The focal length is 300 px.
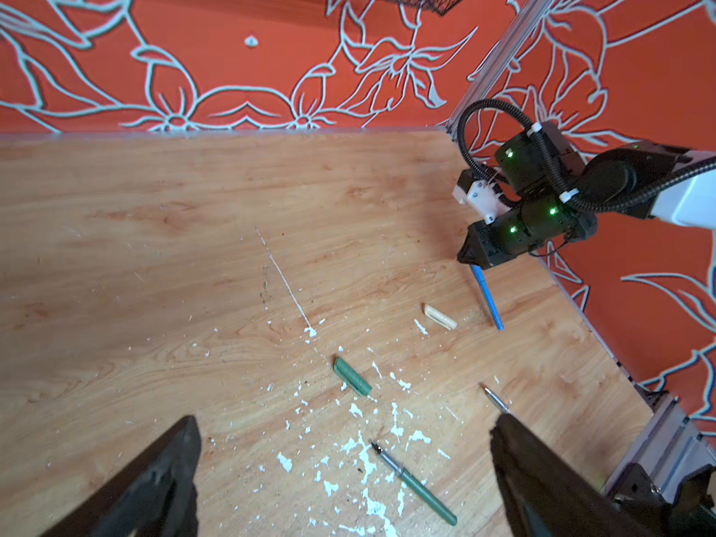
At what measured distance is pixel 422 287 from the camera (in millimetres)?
520

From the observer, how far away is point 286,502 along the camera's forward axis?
31.5cm

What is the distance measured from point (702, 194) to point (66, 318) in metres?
0.627

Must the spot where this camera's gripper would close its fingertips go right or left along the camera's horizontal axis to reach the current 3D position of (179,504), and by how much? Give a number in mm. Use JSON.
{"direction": "left", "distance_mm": 46}

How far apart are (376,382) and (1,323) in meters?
0.413

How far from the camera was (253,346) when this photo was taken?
1.223ft

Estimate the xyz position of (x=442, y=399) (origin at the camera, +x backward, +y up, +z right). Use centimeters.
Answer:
(-43.4, -17.1, 11.8)

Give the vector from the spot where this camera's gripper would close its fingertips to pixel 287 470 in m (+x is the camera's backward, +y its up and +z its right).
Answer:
(-0.232, -0.155, -0.072)

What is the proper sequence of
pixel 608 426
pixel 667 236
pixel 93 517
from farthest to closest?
pixel 667 236
pixel 608 426
pixel 93 517

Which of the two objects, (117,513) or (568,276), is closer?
(117,513)

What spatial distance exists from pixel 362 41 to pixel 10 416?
26.13 inches

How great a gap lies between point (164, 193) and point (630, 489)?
2.606ft

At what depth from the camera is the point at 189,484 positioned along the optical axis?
0.091m

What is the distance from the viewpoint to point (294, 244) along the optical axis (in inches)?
18.31

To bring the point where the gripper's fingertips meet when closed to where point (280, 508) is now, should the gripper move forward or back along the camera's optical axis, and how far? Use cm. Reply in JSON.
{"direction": "forward", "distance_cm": 21.5}

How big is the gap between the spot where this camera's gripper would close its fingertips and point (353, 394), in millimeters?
313

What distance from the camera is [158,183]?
1.402ft

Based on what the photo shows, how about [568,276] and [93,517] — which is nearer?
[93,517]

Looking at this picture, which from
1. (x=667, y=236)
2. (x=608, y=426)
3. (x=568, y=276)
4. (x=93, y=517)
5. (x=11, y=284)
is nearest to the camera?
(x=93, y=517)

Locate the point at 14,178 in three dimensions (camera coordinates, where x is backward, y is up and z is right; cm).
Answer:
(-35.8, 10.5, -43.2)

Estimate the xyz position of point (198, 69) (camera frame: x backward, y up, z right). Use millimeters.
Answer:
(-446, 289, -247)

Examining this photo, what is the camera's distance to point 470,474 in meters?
0.400

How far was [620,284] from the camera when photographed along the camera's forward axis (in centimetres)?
64.8

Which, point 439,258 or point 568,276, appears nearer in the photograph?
point 439,258

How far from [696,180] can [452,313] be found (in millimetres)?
313

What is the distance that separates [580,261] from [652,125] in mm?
268

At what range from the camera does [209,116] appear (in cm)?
51.2
